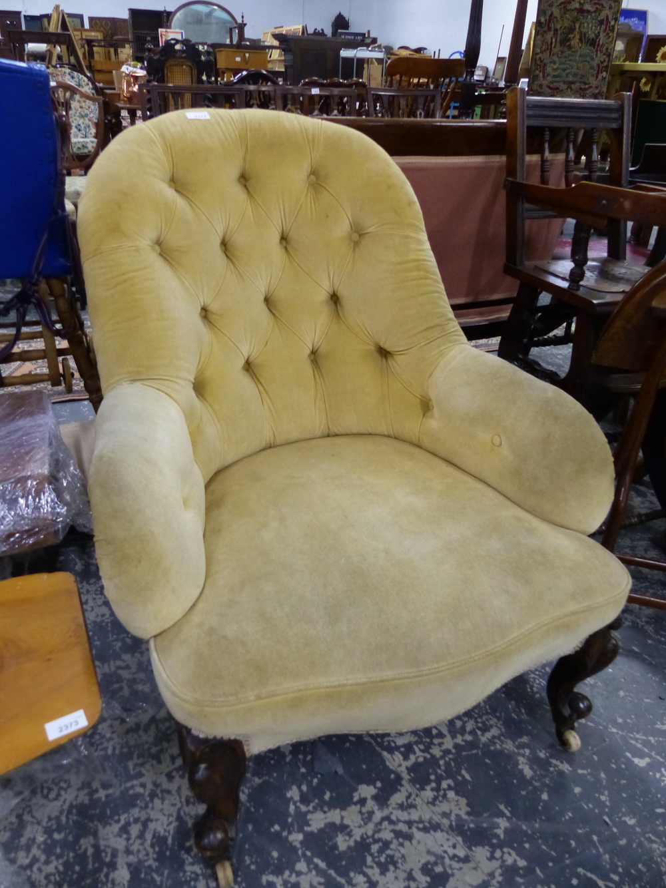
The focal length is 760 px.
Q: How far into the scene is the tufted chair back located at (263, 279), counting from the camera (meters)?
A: ~1.217 m
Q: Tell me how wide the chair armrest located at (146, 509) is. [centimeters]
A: ~12.6 cm
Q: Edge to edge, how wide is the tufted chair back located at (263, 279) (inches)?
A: ~25.5 in
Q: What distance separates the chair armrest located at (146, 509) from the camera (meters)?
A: ~0.848 m
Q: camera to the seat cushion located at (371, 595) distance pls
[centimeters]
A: ~90.7 cm
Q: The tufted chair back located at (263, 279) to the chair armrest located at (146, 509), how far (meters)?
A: ~0.508 m
